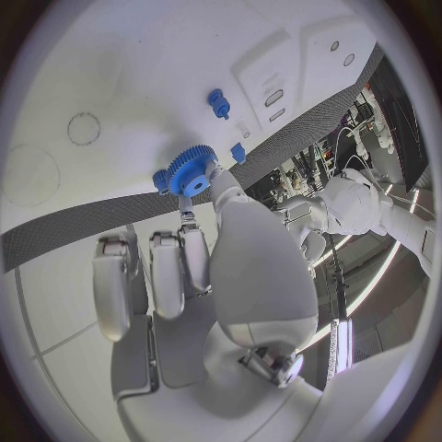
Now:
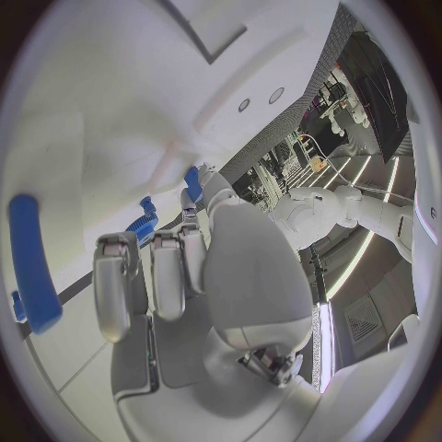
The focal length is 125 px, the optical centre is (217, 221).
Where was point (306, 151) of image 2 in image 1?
[328, 169]
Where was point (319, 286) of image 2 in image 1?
[339, 302]
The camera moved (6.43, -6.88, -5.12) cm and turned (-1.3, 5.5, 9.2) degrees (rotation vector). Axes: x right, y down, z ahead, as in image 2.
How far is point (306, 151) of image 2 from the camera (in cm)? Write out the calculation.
In image 1: (328, 169)
Lens distortion: too large to triangulate
Depth by eye ≈ 305.0 cm
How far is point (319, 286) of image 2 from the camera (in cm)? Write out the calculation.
In image 1: (339, 302)
Lens distortion: too large to triangulate
Depth by eye ≈ 51.4 cm
